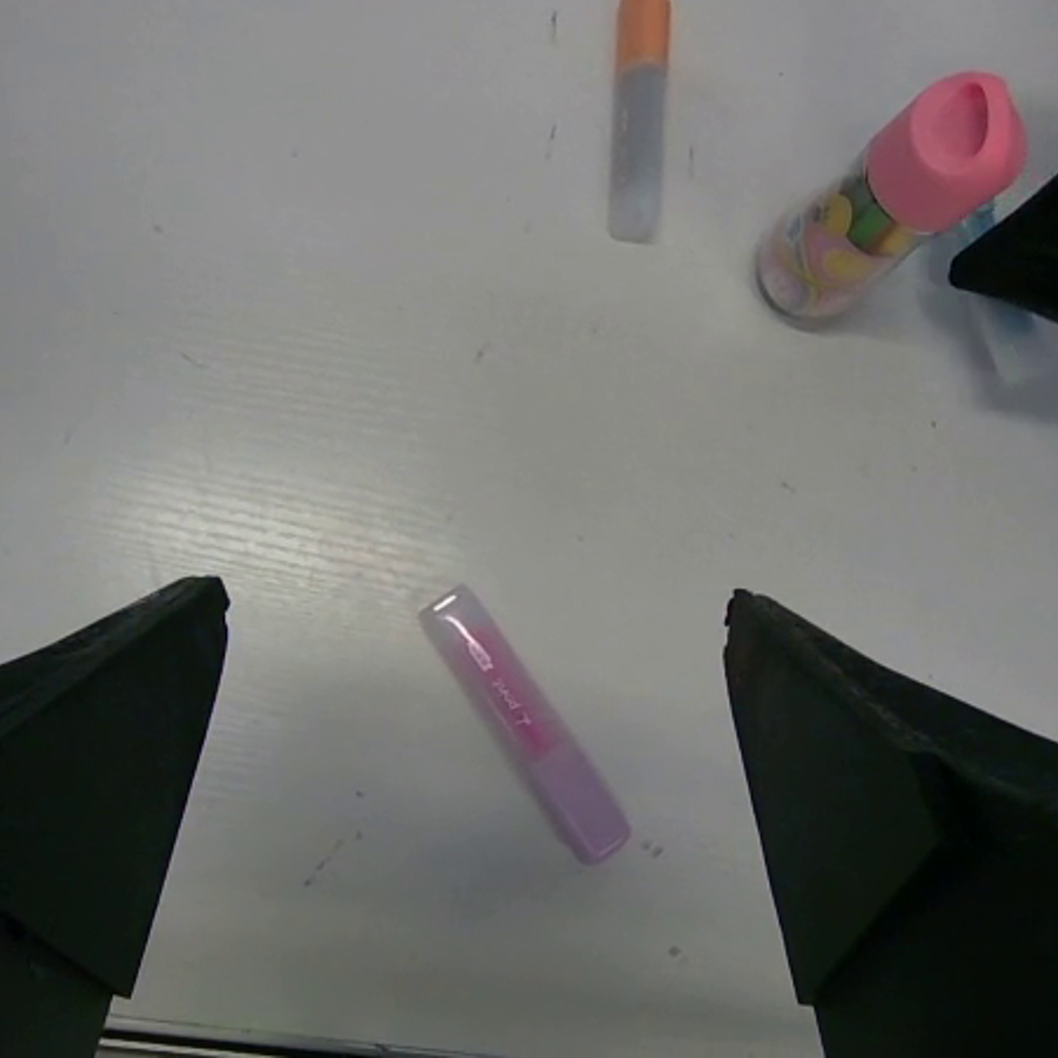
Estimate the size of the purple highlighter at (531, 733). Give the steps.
Real size: about 11.7 cm
Endpoints: (441, 597), (611, 853)
Apparent size = sqrt((611 - 441)^2 + (853 - 597)^2) = 307 px
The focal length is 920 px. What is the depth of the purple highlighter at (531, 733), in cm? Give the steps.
Distance from the camera = focal length * real size / apparent size = 920 * 11.7 / 307 = 35.1 cm
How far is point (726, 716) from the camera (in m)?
0.377
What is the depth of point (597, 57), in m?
0.412
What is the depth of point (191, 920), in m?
0.337
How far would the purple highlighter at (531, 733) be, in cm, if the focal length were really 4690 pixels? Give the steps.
Distance from the camera = focal length * real size / apparent size = 4690 * 11.7 / 307 = 178.7 cm
